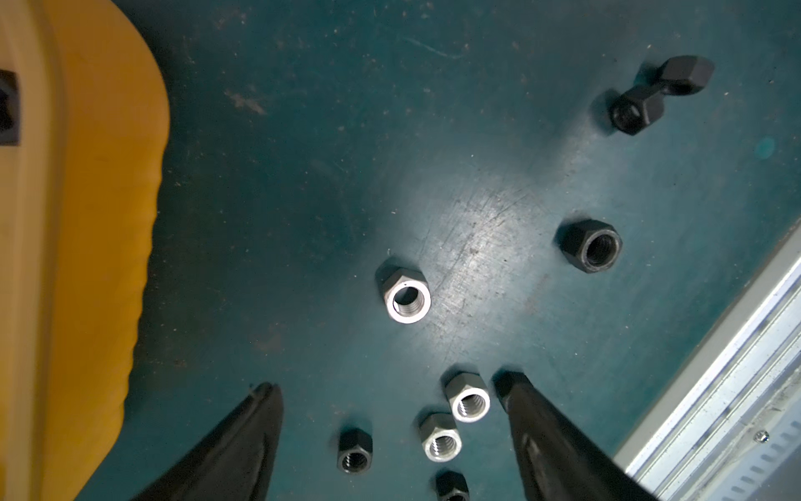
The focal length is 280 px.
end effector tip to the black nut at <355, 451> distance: 0.101 m.
